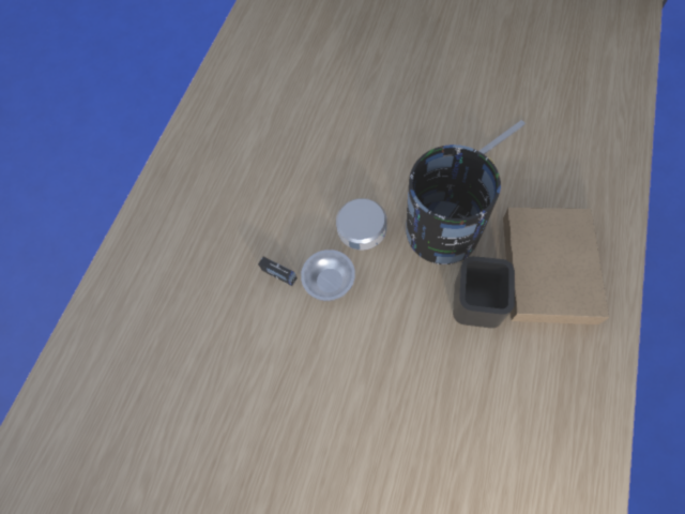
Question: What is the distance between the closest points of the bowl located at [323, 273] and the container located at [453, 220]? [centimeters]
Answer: 10.3 centimeters

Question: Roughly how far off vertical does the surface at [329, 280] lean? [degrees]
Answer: 90°

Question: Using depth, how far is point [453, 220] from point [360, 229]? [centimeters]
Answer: 18.4 centimeters

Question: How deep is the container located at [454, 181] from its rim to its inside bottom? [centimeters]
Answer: 14.9 centimeters

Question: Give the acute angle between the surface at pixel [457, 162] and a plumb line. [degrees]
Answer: 0°

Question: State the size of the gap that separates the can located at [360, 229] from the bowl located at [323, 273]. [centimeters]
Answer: 2.4 centimeters

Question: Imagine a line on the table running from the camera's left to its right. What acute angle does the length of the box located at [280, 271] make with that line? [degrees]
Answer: 29°

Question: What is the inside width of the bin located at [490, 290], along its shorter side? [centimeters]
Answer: 6.0 centimeters

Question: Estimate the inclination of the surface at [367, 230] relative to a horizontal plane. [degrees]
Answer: 0°

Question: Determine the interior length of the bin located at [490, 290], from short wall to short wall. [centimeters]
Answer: 6.9 centimeters

